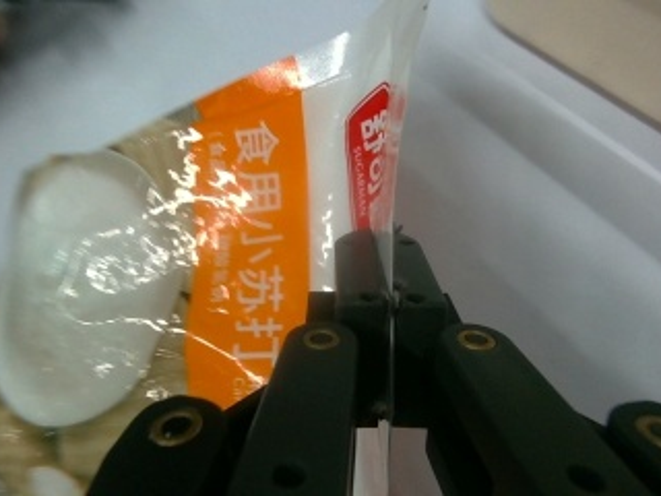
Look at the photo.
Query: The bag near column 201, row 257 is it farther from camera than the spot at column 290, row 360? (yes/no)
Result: Yes
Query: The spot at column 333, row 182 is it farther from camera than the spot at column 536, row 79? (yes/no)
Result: No
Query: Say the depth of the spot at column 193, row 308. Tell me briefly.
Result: The camera is 13.4 centimetres from the spot at column 193, row 308.
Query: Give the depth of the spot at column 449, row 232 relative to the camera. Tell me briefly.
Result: About 14.6 centimetres.
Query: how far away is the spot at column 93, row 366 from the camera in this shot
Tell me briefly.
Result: Depth: 13.3 centimetres.
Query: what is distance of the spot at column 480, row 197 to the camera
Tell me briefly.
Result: Estimated at 14.6 centimetres.
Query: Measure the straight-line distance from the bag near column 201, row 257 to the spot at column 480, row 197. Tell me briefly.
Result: Estimated: 9.0 centimetres.
